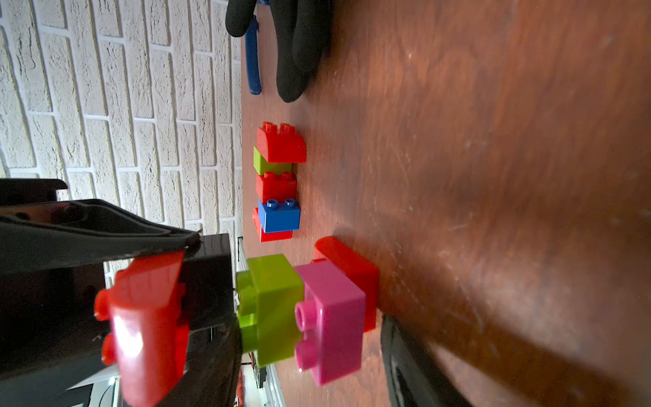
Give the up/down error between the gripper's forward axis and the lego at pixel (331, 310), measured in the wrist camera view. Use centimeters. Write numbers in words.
up two centimetres

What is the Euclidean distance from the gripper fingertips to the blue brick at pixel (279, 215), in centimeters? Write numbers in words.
eleven centimetres

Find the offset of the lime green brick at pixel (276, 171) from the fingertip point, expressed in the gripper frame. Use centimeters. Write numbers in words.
left four centimetres, up two centimetres and forward thirteen centimetres

